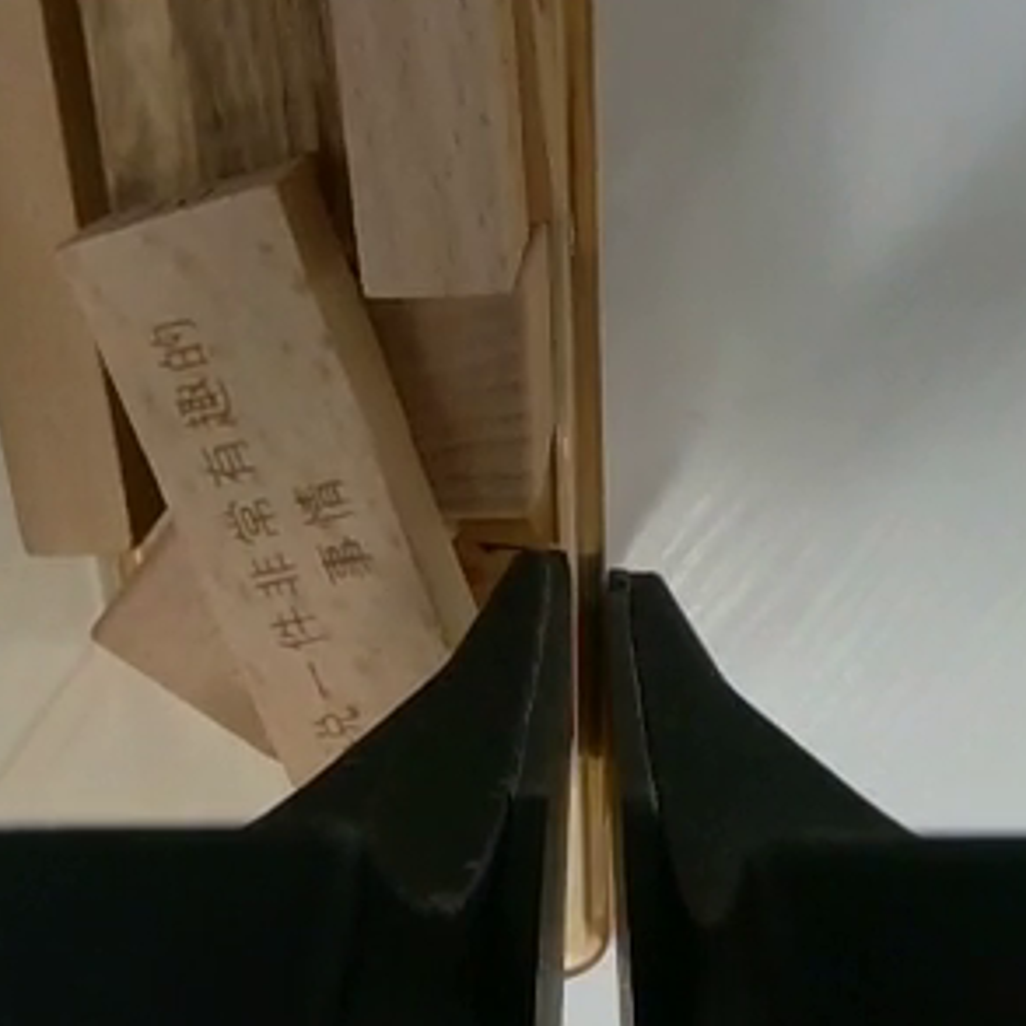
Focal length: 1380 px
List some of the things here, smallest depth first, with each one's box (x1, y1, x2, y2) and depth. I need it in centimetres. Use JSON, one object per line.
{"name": "wooden block", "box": [63, 165, 473, 781], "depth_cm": 13.2}
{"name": "wooden block", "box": [371, 228, 553, 518], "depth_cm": 14.4}
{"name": "wooden block", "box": [91, 522, 273, 756], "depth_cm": 16.1}

